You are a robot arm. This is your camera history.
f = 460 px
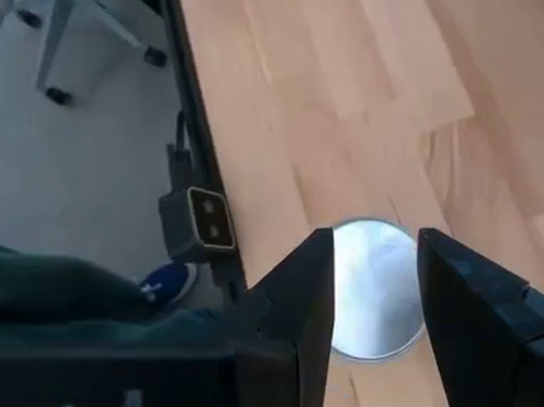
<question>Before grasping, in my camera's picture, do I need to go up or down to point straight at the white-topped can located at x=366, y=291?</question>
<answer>down</answer>
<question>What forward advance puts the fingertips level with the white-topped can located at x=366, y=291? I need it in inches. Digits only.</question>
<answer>3.0</answer>
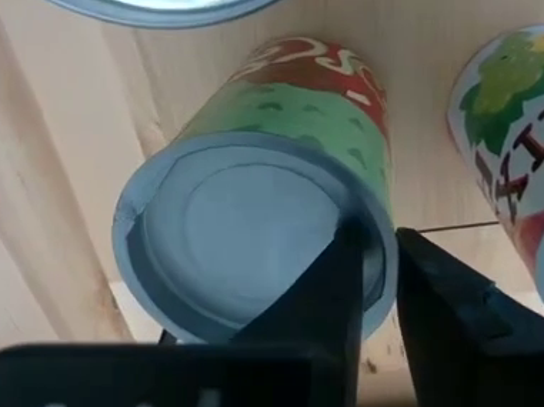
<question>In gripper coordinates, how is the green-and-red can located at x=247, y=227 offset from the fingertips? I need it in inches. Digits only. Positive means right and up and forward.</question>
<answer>(-1.3, +0.0, +0.3)</answer>
